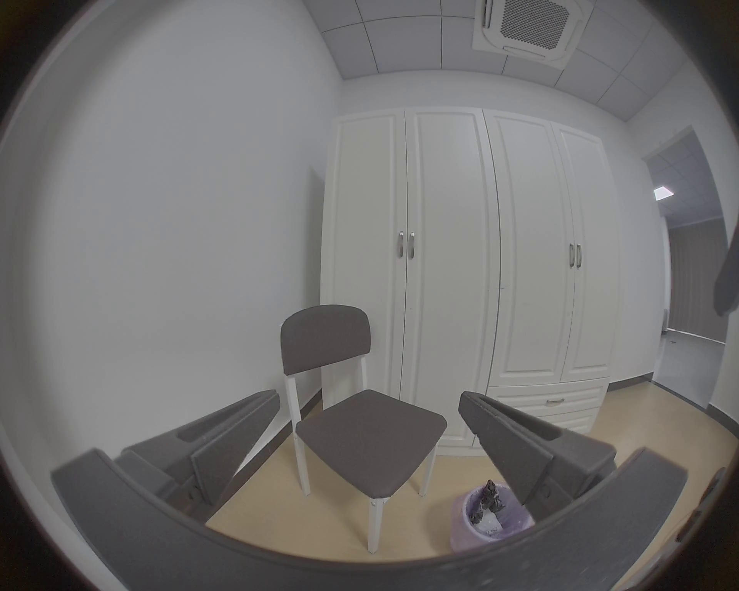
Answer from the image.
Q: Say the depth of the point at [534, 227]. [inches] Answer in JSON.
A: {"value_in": 26.9}
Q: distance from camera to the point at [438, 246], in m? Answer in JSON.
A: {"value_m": 0.791}
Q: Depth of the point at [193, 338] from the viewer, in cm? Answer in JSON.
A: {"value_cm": 51.3}
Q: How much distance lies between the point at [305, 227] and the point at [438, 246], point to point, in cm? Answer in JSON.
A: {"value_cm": 79.3}
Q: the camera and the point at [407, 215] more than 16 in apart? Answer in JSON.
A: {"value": true}
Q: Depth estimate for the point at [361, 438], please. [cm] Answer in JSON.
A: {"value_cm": 50.9}
